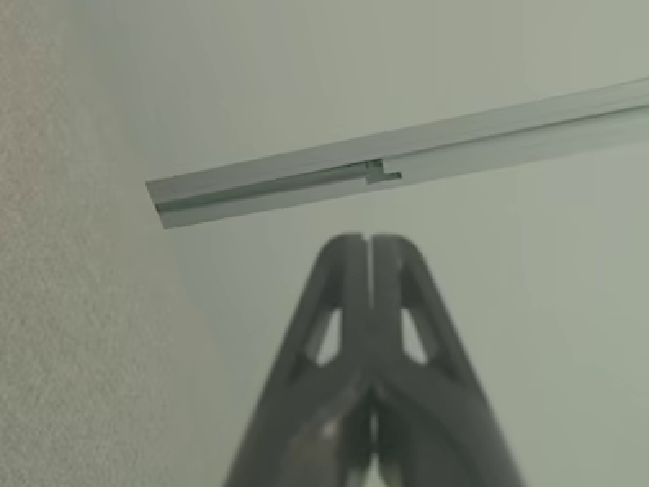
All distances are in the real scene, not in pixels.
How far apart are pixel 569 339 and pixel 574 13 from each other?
42.0cm

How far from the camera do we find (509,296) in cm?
94.2

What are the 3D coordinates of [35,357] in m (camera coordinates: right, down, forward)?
(-0.108, 0.042, 0.311)

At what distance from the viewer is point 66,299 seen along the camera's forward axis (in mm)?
343

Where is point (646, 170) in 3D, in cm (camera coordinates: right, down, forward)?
(35.6, -8.1, 85.0)

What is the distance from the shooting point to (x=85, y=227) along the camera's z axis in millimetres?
379

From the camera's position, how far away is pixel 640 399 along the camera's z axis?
1.045m

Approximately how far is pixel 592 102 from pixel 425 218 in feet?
0.714

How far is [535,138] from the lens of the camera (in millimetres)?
827

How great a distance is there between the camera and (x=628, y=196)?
0.869 m

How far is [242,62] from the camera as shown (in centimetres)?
77.6

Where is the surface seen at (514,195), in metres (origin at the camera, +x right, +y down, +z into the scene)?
(0.211, -0.055, 0.865)

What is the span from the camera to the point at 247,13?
0.749 meters

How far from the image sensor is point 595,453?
43.38 inches
